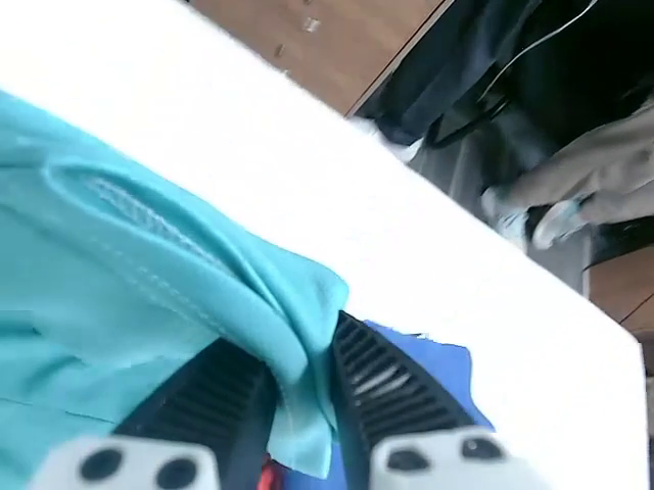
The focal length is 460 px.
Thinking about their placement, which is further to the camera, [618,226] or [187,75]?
[618,226]

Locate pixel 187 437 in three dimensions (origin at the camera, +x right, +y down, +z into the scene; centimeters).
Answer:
(-2.7, 3.4, 8.2)

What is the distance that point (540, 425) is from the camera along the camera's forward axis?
424 millimetres

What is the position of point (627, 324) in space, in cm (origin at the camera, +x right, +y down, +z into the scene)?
(95.3, 25.9, 151.8)

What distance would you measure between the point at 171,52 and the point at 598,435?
0.535m

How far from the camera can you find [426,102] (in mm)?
1352

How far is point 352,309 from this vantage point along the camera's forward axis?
377 mm

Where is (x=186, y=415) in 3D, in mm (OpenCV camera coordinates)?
(-28, 32, 87)

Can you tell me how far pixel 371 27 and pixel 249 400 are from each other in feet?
3.806

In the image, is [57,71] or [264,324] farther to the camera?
[57,71]

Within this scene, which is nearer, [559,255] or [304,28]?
[304,28]

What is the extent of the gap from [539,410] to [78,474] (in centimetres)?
44.3

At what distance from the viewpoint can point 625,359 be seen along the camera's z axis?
52.5cm

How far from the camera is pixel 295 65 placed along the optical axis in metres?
1.278

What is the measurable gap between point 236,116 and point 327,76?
0.940m

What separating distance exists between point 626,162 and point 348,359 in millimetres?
1419

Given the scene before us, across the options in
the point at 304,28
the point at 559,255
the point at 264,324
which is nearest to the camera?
the point at 264,324

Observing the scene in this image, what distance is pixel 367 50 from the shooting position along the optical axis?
3.816 ft

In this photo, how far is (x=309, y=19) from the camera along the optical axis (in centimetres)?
115.5

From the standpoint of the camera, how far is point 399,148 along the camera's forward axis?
1544 mm

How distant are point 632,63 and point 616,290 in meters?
0.763

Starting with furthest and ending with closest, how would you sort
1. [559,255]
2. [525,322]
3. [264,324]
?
[559,255]
[525,322]
[264,324]

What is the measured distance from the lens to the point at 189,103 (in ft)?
1.259
